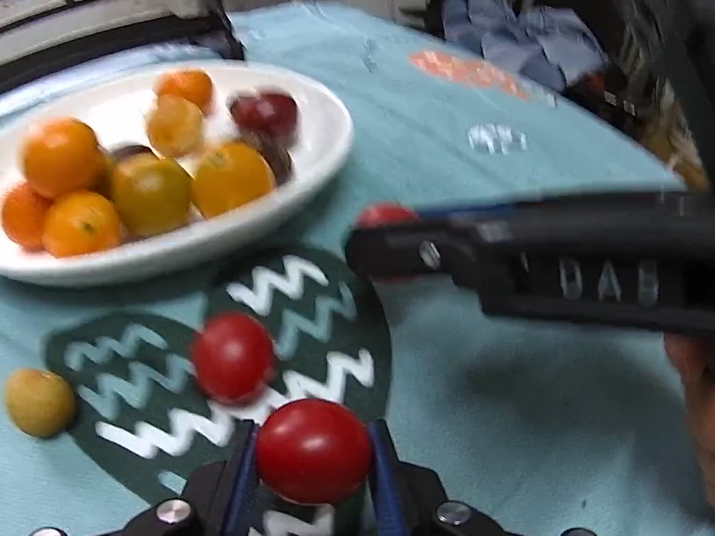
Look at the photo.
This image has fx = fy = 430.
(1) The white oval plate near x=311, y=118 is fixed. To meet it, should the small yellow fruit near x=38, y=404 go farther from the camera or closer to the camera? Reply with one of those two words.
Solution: farther
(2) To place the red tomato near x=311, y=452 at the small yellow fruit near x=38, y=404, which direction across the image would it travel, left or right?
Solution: left
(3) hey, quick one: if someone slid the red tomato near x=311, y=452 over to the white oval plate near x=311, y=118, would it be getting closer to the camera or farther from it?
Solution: farther
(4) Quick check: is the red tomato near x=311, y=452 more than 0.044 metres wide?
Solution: no
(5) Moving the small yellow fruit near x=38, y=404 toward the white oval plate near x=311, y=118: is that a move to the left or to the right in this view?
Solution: right
